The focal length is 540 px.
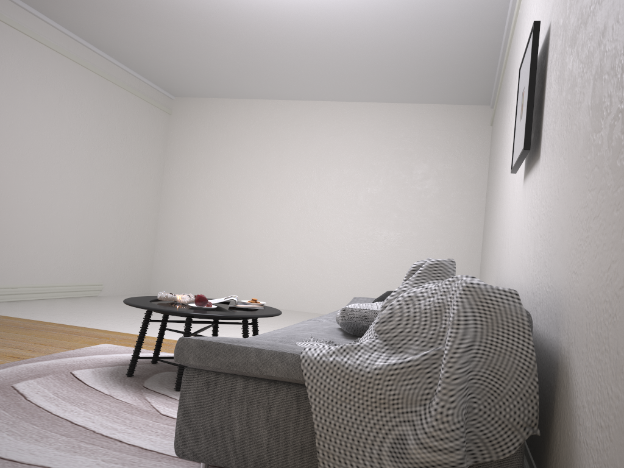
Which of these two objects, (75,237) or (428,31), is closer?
(428,31)

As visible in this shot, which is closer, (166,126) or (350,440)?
(350,440)

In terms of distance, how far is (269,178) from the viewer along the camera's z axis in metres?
8.36

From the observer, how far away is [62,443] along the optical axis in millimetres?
2011

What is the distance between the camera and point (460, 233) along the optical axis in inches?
302

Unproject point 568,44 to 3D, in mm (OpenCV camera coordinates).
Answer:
(797, -643, 1829)

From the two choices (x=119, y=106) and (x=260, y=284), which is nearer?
(x=119, y=106)

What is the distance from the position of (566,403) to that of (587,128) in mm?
723

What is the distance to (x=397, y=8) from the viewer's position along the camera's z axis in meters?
5.08

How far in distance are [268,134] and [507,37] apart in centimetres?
412

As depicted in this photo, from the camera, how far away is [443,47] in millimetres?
5861

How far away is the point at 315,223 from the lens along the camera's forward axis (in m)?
8.14

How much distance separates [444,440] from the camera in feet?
4.65

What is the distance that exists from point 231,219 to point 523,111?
643cm

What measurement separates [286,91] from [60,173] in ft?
10.8

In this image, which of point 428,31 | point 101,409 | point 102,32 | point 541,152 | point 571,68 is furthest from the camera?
point 102,32

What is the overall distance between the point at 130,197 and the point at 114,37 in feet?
7.76

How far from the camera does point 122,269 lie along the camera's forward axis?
7.91m

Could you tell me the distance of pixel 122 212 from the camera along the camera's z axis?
7793mm

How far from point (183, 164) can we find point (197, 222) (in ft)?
3.22

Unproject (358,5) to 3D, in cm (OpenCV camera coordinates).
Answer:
(23, -216, 508)

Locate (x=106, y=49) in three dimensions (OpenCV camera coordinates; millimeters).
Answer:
(-2909, -2374, 6908)

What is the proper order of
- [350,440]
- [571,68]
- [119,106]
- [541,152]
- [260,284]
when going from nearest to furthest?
[350,440] → [571,68] → [541,152] → [119,106] → [260,284]
